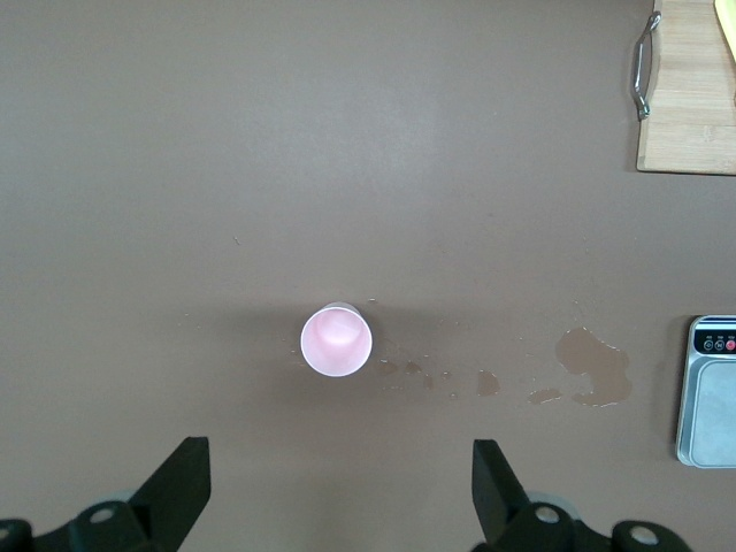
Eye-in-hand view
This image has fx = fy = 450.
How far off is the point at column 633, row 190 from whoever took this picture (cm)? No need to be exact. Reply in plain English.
Seen from the camera, the point at column 633, row 190 lies at a depth of 54 cm.
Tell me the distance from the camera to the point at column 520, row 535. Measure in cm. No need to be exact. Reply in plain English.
The camera's distance to the point at column 520, row 535 comes out to 10 cm.
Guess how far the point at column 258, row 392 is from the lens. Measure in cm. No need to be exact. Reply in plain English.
In camera coordinates, the point at column 258, row 392 has a depth of 57 cm.
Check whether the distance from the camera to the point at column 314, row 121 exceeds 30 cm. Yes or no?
Yes
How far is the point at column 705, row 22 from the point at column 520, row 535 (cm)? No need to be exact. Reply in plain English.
The vector from the point at column 705, row 22 to the point at column 520, row 535 has a length of 65 cm.
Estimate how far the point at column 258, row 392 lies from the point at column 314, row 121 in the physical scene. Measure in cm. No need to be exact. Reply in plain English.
Measured in 3D, the distance from the point at column 314, row 121 to the point at column 258, row 392 is 34 cm.
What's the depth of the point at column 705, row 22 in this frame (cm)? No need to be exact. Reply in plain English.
Relative to the camera, the point at column 705, row 22 sits at a depth of 51 cm.
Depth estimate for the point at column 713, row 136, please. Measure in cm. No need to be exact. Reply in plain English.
In camera coordinates, the point at column 713, row 136 has a depth of 53 cm.
